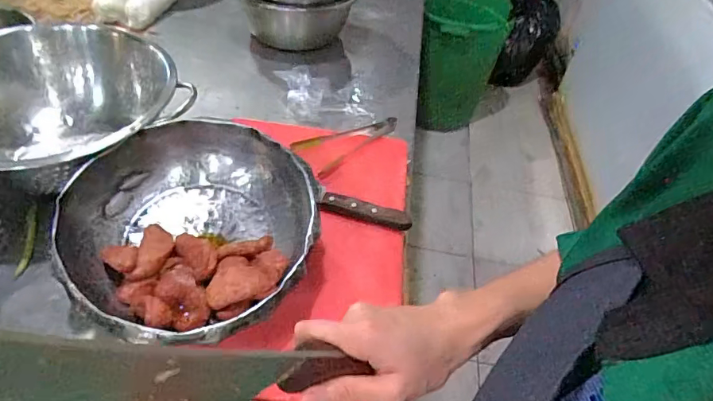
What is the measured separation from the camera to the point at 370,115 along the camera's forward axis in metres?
0.897

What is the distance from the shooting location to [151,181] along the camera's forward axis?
60.7 centimetres

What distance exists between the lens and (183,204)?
0.619 metres

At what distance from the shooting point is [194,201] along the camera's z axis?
624 millimetres

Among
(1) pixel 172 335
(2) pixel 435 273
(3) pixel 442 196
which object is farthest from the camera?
(3) pixel 442 196

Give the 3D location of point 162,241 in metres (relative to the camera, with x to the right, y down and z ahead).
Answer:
(-0.235, 0.050, 0.562)

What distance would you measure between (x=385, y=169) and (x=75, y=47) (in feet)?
1.683

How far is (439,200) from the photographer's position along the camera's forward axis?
237.0 cm

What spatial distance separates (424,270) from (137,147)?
4.358 ft

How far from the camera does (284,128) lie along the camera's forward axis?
2.512 ft

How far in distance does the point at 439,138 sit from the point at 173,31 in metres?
1.716

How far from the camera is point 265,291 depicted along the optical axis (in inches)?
20.02

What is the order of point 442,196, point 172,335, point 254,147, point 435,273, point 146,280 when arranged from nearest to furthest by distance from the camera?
point 172,335 → point 146,280 → point 254,147 → point 435,273 → point 442,196

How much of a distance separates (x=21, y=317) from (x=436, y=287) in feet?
4.676

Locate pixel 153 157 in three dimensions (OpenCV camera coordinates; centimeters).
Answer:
(-26.2, -5.5, 59.8)

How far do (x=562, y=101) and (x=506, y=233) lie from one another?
803mm

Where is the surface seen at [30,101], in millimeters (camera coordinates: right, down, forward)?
(-489, -148, 688)

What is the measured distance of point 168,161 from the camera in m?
0.610

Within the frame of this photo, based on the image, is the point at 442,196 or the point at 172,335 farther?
the point at 442,196

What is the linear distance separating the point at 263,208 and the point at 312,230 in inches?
4.68

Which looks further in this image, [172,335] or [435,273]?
[435,273]

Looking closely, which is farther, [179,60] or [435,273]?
[435,273]

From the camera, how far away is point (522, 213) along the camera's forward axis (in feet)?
7.622
